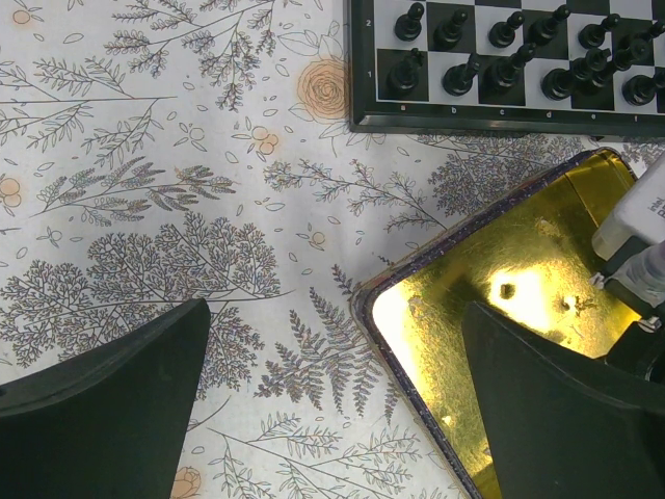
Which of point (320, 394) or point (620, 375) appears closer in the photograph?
point (620, 375)

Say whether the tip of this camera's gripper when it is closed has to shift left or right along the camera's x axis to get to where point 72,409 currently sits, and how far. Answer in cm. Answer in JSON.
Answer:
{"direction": "left", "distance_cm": 4.5}

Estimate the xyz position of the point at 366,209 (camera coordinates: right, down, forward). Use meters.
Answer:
(0.021, -0.025, 0.276)

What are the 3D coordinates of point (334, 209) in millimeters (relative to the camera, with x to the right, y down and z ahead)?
(1, -24, 274)

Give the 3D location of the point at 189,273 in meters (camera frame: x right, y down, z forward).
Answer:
(-0.083, 0.014, 0.261)

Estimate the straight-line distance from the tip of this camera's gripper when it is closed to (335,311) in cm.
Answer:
12.2

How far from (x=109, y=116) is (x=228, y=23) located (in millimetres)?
90

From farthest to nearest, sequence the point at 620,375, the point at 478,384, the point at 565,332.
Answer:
the point at 565,332 > the point at 478,384 > the point at 620,375

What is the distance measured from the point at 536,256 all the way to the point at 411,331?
0.096m

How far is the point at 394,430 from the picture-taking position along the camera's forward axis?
270mm

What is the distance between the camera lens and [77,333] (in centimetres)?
25.1

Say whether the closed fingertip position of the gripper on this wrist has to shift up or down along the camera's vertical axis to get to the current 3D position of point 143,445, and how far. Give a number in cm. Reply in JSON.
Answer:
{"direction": "down", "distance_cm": 2.4}

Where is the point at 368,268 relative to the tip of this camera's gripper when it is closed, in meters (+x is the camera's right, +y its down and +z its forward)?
(0.020, -0.008, 0.125)

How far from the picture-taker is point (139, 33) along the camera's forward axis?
26.6cm

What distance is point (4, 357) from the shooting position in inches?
9.66

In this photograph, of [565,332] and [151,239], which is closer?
[151,239]

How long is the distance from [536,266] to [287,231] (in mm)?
161

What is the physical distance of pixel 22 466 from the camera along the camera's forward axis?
0.205 ft

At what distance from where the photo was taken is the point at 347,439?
266mm

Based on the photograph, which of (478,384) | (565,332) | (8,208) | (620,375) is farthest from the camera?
(565,332)

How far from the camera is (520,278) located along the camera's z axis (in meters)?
0.282

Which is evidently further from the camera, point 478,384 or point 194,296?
point 194,296

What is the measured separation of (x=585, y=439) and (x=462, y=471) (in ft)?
0.560

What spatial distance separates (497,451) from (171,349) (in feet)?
0.294

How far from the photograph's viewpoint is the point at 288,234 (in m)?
0.270

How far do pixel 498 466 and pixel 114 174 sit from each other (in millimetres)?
243

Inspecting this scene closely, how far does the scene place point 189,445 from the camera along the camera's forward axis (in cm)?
25.4
